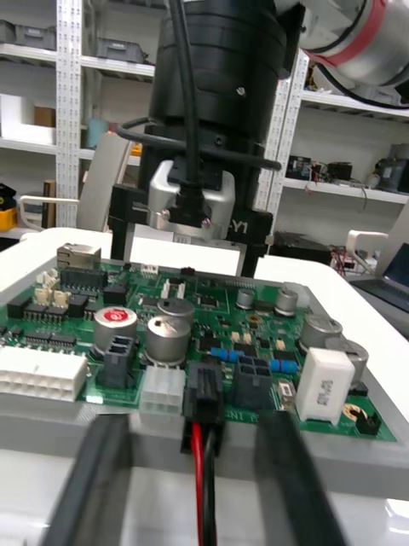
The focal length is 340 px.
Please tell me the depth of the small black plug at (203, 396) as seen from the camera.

The small black plug at (203, 396) sits about 11.0 centimetres away.

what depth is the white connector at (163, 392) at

Maybe 11.3 centimetres.

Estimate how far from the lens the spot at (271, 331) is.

Estimated at 18.7 centimetres.

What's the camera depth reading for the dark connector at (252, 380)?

Close to 12.1 centimetres.

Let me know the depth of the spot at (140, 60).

Looks like 229.8 centimetres.

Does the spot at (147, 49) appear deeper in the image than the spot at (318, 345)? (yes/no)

Yes.

